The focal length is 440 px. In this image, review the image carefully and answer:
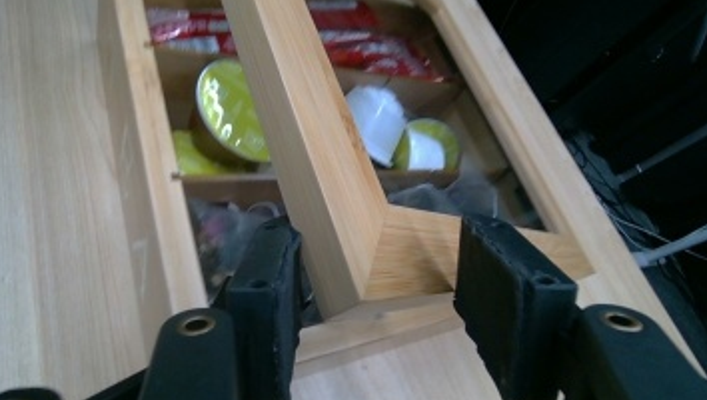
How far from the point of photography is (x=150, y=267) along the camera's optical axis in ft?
0.546

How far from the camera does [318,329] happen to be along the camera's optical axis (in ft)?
0.530

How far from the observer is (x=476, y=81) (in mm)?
313

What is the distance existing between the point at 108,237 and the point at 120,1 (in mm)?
111

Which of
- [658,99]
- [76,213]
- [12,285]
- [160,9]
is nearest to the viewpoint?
[12,285]

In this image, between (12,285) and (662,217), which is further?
(662,217)

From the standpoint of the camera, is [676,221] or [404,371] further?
[676,221]

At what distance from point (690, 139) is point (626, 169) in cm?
26.6

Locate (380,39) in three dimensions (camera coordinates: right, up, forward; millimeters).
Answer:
(19, 118, 323)

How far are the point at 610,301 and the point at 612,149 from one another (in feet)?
6.311

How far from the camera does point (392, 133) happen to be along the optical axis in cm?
25.5

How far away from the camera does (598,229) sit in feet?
1.493

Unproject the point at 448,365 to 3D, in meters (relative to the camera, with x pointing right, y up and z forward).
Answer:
(0.061, -0.106, 0.276)

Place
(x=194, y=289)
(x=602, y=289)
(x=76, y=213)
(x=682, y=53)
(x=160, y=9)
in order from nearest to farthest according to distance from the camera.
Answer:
(x=194, y=289)
(x=76, y=213)
(x=160, y=9)
(x=602, y=289)
(x=682, y=53)

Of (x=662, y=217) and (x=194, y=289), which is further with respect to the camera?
(x=662, y=217)

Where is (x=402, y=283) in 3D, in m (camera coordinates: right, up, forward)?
(0.012, -0.020, 0.105)

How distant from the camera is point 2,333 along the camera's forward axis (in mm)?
172

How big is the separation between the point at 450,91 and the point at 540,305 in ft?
0.837

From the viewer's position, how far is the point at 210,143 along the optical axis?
0.196 metres

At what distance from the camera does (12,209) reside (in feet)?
0.648

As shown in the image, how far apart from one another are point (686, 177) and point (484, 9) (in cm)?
110.1

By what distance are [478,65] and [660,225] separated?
2045mm

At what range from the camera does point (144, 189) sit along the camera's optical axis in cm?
16.5
